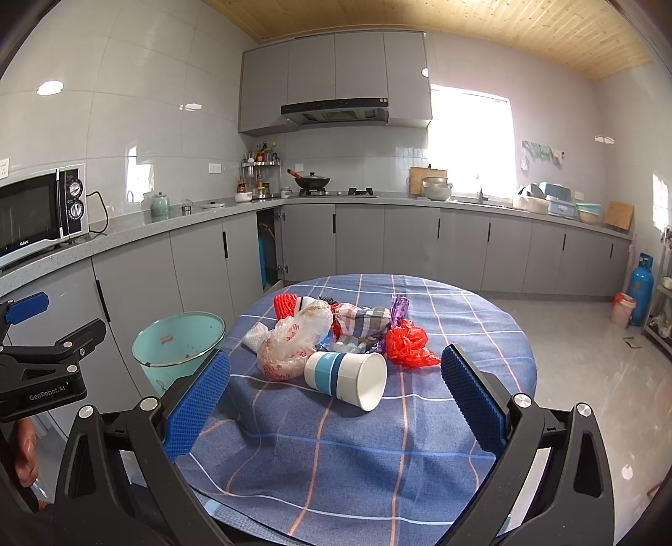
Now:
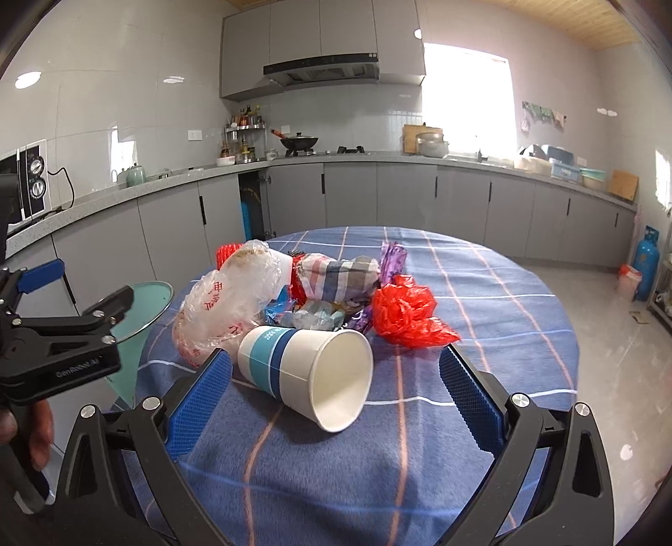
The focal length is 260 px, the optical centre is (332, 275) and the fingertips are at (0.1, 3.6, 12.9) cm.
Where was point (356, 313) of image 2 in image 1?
[374, 345]
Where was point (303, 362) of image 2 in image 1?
[353, 370]
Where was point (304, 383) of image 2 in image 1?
[354, 381]
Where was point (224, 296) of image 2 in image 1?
[298, 333]
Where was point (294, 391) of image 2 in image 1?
[347, 387]
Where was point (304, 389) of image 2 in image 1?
[354, 385]
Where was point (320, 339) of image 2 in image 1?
[361, 358]
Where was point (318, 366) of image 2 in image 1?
[361, 372]
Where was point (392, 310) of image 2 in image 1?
[398, 343]
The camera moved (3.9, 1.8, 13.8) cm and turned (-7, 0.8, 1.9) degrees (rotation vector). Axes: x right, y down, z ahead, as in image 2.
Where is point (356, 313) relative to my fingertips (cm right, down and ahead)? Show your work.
Same point in image 1: (374, 345)
Lens distortion: too large to triangulate
Depth: about 26.8 cm
Right of the camera = (x - centre x) * depth / focal length = (356 - 332) * 26.8 / 260 = 2.5 cm
Down from the camera = (y - centre y) * depth / focal length = (313 - 275) * 26.8 / 260 = 3.9 cm
Offset = (right, down, depth) - fingertips = (2.5, 3.9, 26.8) - (0.1, 3.6, 12.9) = (2.4, 0.3, 13.9) cm
Between the fingers? no
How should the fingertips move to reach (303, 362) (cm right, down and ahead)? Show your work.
Same point in image 1: (353, 370)
Lens distortion: too large to triangulate
Depth: about 14.3 cm
Right of the camera: about -1.7 cm
Down from the camera: about 5.0 cm
Offset = (right, down, depth) - fingertips = (-1.7, 5.0, 14.3) - (0.1, 3.6, 12.9) = (-1.8, 1.4, 1.4) cm
Between the fingers? maybe
